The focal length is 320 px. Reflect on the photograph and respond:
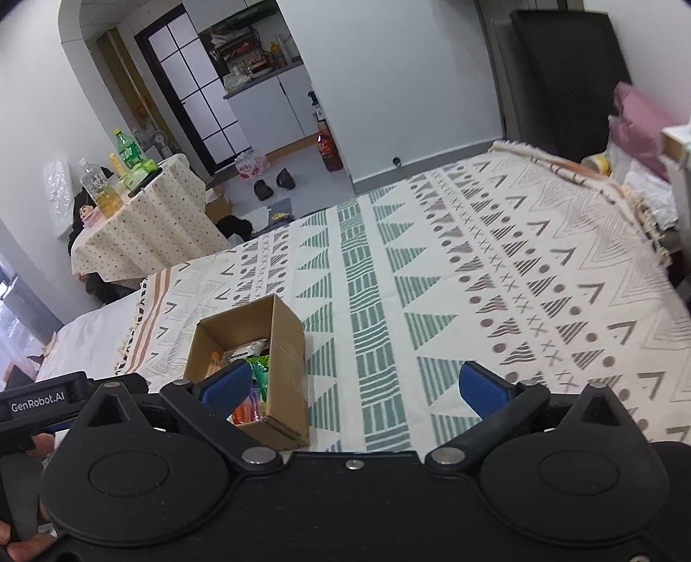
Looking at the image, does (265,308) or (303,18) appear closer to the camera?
(265,308)

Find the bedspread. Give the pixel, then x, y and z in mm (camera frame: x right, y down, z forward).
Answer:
(497,281), at (209, -4, 438)

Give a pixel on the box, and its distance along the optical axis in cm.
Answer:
[287, 359], 38.6 cm

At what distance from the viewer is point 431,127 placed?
149.7 centimetres

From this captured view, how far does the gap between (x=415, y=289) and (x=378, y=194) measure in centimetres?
32.4

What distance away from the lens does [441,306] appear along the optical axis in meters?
0.445

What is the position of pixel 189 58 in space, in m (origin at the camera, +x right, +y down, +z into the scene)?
(-1.582, -2.181, 2.237)

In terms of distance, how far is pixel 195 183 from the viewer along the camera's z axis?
102.6 centimetres

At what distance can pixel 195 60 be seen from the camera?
2.267 meters

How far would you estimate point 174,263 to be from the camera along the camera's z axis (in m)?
0.957

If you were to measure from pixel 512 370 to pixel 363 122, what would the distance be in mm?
1463

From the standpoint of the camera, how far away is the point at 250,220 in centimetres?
191.7

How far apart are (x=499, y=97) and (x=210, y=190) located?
2.005m

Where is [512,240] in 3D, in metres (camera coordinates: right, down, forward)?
(0.258, -0.071, 0.476)

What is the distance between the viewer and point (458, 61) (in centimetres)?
124.7

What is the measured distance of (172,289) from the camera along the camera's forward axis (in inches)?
30.51

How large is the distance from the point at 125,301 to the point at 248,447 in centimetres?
107.6

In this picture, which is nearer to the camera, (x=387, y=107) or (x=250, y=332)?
(x=250, y=332)

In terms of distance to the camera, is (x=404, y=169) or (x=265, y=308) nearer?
(x=265, y=308)
